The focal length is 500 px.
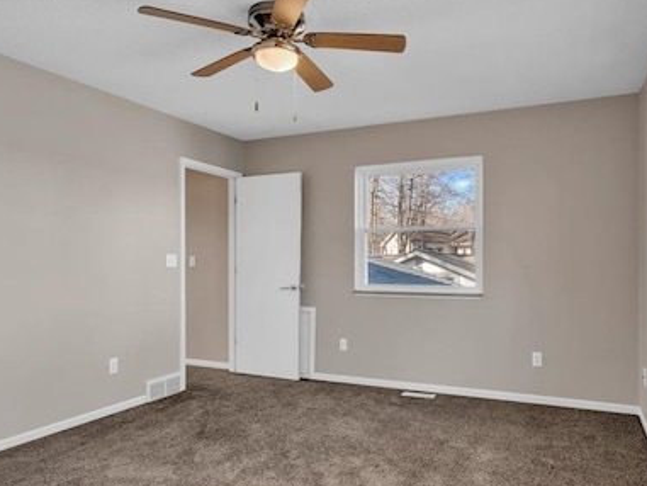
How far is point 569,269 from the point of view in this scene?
3940mm

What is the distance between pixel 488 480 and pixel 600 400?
5.83ft

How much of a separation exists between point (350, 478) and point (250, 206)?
321 centimetres

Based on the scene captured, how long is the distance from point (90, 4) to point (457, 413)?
3.52m

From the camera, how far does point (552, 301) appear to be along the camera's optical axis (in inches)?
157

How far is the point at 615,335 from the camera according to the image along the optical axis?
3753 millimetres

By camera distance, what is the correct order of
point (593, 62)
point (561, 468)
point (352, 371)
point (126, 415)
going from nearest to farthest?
point (561, 468) < point (593, 62) < point (126, 415) < point (352, 371)

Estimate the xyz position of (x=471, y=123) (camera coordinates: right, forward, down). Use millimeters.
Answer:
(1307, 4382, -1043)

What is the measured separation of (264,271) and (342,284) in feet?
2.75

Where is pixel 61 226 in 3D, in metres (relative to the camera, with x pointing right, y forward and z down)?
(-1.82, 3.67, -0.10)

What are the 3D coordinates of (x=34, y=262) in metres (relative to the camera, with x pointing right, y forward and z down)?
(-1.91, 3.48, 0.14)

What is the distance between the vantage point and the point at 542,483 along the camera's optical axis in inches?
99.1

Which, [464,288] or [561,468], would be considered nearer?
[561,468]

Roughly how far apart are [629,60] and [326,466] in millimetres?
3157

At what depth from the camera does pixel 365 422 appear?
3613 mm

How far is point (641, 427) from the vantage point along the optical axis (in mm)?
3320

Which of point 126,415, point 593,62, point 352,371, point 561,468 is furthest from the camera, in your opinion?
point 352,371

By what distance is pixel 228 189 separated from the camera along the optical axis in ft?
18.1

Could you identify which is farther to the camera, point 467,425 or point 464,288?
point 464,288

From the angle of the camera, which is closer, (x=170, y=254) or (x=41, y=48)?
(x=41, y=48)

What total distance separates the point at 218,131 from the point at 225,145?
0.17 meters

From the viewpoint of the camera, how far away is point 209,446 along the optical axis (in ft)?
10.5

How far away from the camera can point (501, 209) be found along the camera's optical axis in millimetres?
4219
